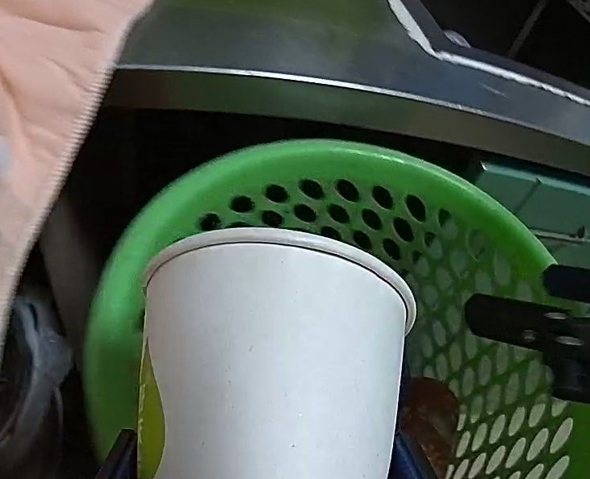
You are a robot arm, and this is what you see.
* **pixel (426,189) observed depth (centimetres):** 30.4
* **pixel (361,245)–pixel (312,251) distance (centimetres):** 25.5
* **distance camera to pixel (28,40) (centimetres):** 24.2
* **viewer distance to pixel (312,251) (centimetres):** 10.0
